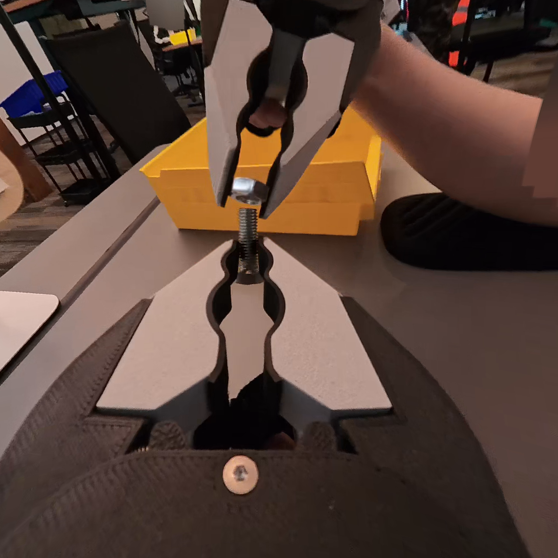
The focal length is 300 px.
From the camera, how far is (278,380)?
0.071 meters

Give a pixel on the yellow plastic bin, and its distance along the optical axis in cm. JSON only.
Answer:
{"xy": [317, 193], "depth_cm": 33.6}

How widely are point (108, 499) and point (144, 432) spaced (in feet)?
0.047

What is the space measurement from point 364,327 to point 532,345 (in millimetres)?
239

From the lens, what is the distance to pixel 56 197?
243.9cm

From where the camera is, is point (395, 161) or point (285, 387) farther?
point (395, 161)

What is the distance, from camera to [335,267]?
0.342 metres

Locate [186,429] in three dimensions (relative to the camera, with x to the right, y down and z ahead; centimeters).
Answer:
(-2.3, 3.6, 7.2)

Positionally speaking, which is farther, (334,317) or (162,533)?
(334,317)

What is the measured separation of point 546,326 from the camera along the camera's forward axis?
26.3cm

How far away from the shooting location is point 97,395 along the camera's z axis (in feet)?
0.210

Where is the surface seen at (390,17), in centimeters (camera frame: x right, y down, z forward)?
(82.0, -197.6, 224.9)

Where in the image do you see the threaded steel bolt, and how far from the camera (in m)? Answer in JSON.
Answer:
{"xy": [247, 243], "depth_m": 0.139}

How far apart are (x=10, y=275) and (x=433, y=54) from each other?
2290 mm

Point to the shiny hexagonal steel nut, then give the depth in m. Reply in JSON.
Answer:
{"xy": [247, 191], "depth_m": 0.129}

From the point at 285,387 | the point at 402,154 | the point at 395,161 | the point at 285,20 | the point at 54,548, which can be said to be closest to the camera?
the point at 54,548

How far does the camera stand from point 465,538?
0.048m

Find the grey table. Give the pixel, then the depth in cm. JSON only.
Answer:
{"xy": [471, 335], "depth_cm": 26.4}

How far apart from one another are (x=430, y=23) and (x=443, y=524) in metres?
2.360

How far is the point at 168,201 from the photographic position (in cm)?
40.0

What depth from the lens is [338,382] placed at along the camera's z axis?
7.2 centimetres
